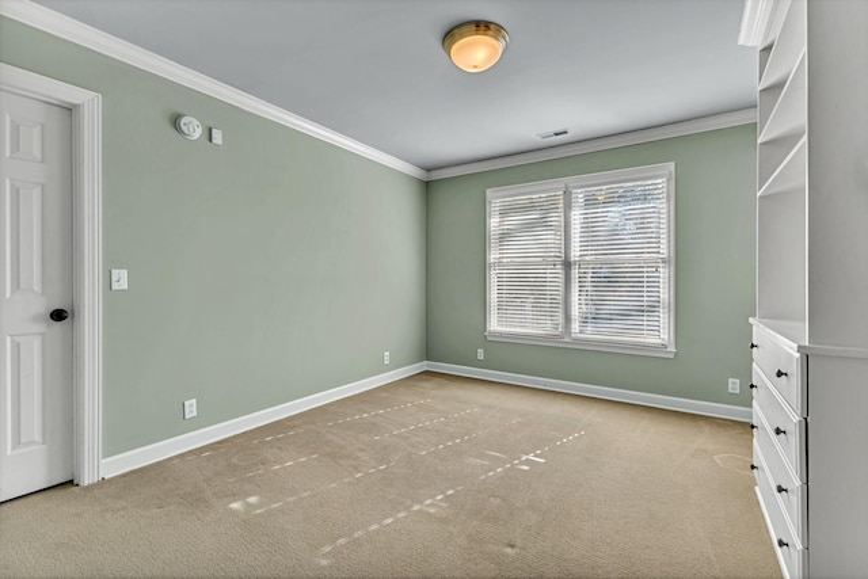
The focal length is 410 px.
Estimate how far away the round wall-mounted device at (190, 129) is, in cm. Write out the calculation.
Edges: (174, 127), (202, 127)
Physical size ≈ 19.5 cm
Size in pixels = 202 - 174 = 28 px
Depth = focal length * physical size / size in pixels = 410 * 19.5 / 28 = 285.5 cm
